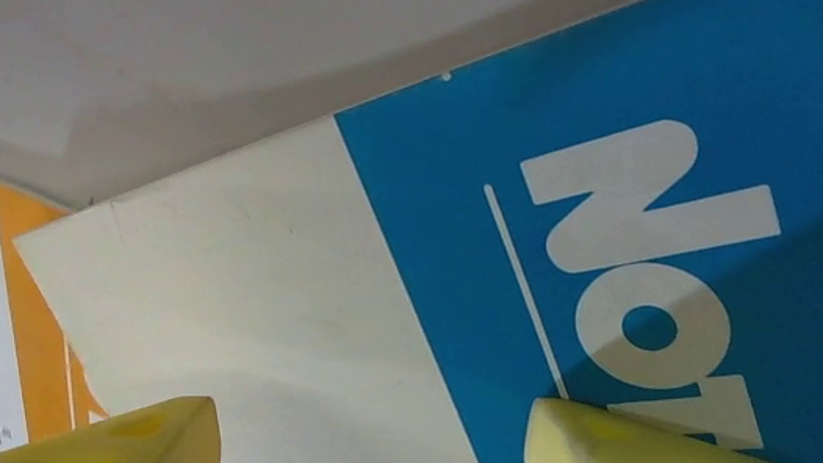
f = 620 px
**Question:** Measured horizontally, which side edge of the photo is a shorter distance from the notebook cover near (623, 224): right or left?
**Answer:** Right

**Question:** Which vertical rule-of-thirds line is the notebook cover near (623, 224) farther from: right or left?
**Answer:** Left

